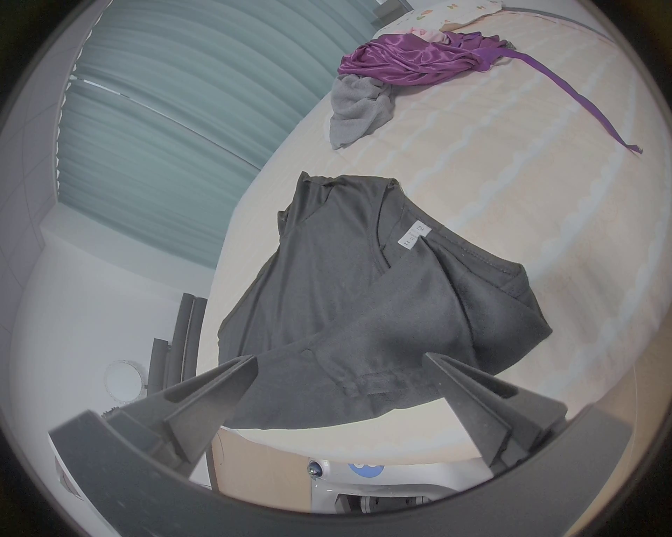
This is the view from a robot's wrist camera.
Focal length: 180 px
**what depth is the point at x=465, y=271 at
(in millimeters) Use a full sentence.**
The z-distance from the camera to the point at x=465, y=271 is 122 mm.

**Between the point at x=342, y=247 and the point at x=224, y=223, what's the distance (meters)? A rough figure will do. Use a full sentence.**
Measured point to point, the point at x=342, y=247 and the point at x=224, y=223 are 2.12 m apart.

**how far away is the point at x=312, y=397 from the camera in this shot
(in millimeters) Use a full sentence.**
From where the picture was taken, the point at x=312, y=397 is about 182 mm away.

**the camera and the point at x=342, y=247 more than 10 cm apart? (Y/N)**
Y

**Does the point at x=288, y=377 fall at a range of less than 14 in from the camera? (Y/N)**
Y

